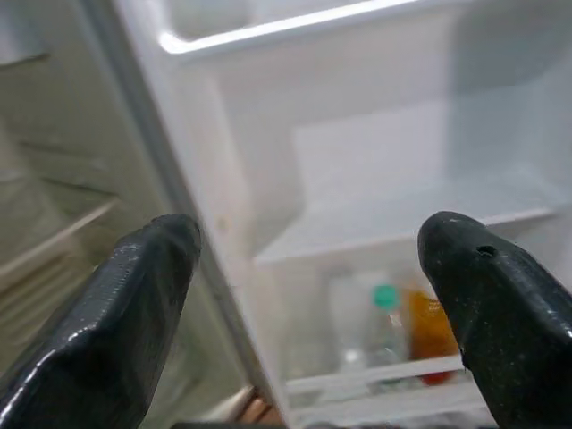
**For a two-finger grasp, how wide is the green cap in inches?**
1.3

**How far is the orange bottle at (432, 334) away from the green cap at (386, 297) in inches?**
4.1

